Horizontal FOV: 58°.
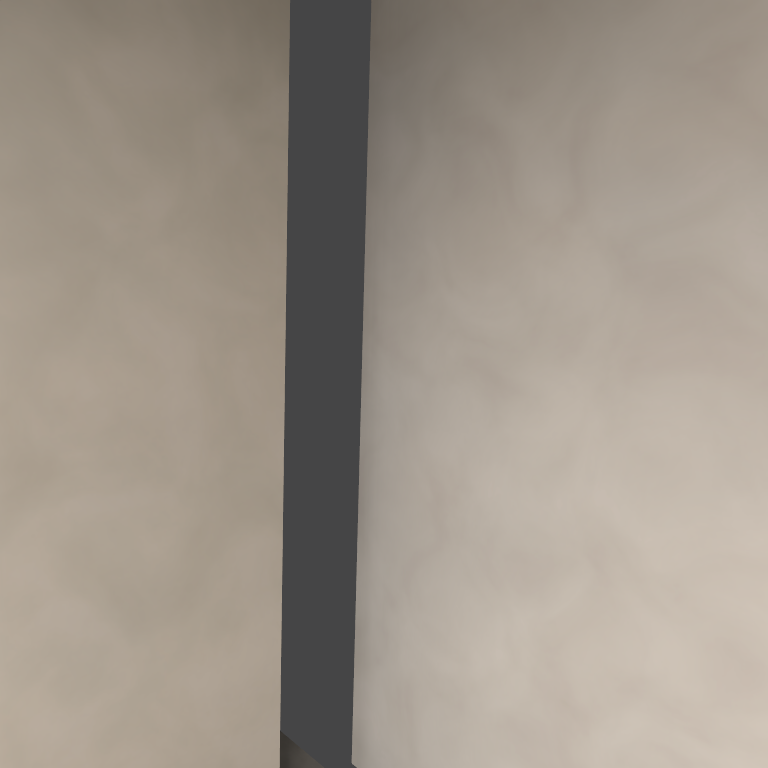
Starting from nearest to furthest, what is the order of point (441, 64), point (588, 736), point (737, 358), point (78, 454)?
point (737, 358) < point (78, 454) < point (588, 736) < point (441, 64)

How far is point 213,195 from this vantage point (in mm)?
1890

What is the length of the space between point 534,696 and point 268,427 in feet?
3.781

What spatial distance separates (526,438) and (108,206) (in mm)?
1316

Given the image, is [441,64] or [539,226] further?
[441,64]

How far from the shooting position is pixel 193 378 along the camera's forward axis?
74.97 inches

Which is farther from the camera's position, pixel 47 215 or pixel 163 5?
pixel 163 5

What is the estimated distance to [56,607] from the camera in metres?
1.715

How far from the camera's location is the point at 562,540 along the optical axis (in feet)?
6.522

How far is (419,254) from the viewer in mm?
2353

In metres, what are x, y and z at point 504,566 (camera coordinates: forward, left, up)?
(2.150, -0.378, -0.572)

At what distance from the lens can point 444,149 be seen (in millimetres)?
2245

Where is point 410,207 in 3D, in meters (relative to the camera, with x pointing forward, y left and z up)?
(2.373, -0.092, 0.610)

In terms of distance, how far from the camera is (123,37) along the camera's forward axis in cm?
168.7

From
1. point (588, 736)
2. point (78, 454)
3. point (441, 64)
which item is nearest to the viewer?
point (78, 454)

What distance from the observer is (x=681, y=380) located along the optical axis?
1708 millimetres

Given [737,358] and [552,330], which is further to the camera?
[552,330]

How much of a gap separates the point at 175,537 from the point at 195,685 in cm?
46.3

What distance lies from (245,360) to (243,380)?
59 millimetres

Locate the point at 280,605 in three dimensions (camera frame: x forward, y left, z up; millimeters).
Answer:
(2186, 330, -706)

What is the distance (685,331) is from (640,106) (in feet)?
1.927

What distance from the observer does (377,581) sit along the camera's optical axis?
2.605 metres

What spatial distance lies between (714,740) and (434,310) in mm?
1440
